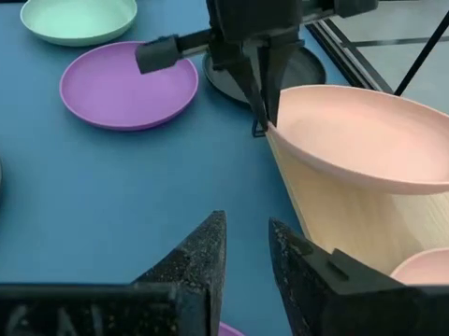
What forward advance puts the fingertips level with the pink plate at column 378, row 137? Report lengths in millimetres. Tell me briefly. -> 235 mm in the pointing direction.
so is the pink plate at column 378, row 137 left of the tool tip or what
True or false? -> False
